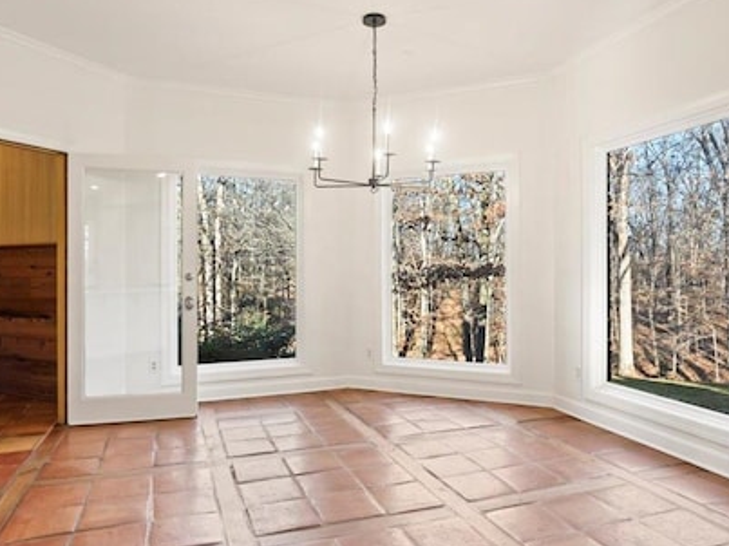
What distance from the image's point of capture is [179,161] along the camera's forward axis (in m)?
4.31

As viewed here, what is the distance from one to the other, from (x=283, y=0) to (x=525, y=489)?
291cm

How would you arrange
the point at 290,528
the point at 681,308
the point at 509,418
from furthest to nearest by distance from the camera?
the point at 509,418, the point at 681,308, the point at 290,528

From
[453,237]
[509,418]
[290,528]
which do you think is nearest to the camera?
[290,528]

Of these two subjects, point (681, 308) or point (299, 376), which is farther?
point (299, 376)

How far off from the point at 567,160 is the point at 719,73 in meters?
1.34

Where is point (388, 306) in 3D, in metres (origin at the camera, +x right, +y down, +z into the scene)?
(0.21, 0.30, 5.17)

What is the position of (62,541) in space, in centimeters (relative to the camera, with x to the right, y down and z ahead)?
(-123, 109, 235)

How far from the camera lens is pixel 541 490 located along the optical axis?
288 centimetres

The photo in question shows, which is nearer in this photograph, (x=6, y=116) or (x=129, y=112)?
(x=6, y=116)

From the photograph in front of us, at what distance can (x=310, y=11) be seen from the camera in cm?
338

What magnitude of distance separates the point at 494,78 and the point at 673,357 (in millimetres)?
2446

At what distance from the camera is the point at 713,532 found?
2.40m

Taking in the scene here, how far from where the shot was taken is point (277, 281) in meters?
5.17

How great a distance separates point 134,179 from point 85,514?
2536mm

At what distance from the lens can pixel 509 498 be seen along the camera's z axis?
9.14 feet

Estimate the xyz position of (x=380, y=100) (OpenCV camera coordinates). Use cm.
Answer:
(14, -150, 504)

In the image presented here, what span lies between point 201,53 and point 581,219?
293 centimetres

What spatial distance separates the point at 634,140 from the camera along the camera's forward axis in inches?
148

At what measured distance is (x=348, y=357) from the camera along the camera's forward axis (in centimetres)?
528

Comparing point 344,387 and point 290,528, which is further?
point 344,387

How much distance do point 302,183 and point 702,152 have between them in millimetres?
3086

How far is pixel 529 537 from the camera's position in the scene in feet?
7.81
